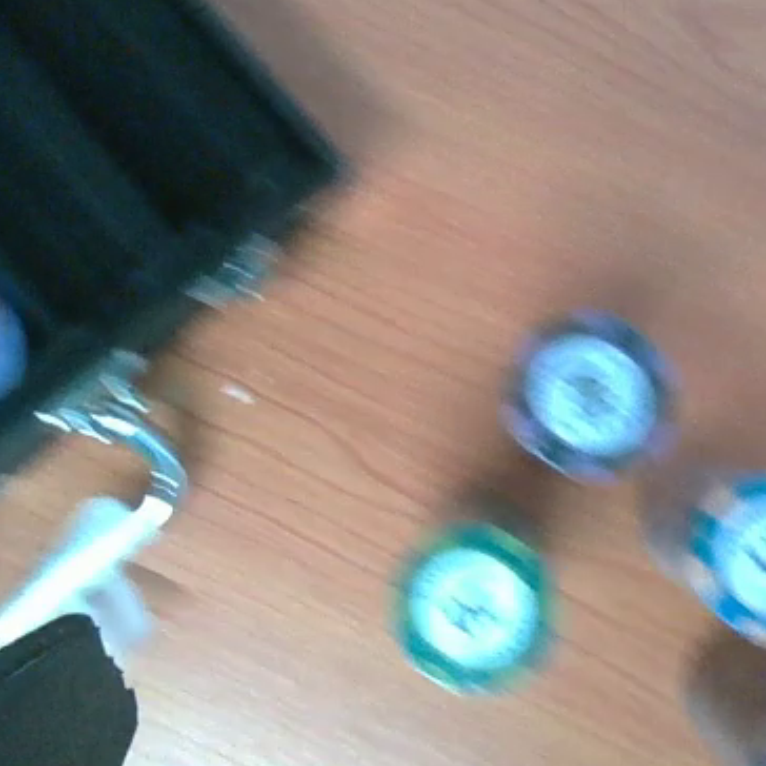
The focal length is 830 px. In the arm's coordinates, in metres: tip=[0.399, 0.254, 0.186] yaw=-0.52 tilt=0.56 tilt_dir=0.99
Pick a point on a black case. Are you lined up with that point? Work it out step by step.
Black case: at (45, 110)
Where the gripper would land: (494, 552)
Error right in the image ~ -0.141 m
Error up in the image ~ 0.130 m
Image right, in the arm's axes = (cos(yaw), sin(yaw)) = (cos(-0.52), sin(-0.52)) = (0.868, -0.497)
Image up, in the arm's axes = (-sin(yaw), cos(yaw)) = (0.497, 0.868)
Move = error right * image right + error up * image up = -0.141 * (0.868, -0.497) + 0.130 * (0.497, 0.868) = (-0.058, 0.183) m
Goal = tip + move = (0.399, 0.254) + (-0.058, 0.183) = (0.341, 0.437) m
Distance to move = sqrt((-0.058)**2 + 0.183**2) = 0.192 m
Lined up (within 0.02 m)? 0.192 >= 0.02, so no
